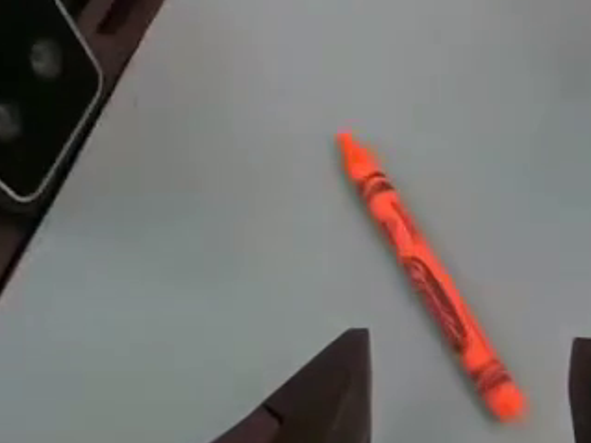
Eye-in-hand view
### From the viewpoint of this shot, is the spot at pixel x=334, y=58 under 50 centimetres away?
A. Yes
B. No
A

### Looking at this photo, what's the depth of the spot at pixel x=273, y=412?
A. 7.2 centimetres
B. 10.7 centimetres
A

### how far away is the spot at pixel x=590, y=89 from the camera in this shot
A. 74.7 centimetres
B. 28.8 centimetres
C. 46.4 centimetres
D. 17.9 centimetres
D

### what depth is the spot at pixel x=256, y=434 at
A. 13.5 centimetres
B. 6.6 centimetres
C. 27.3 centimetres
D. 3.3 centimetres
B

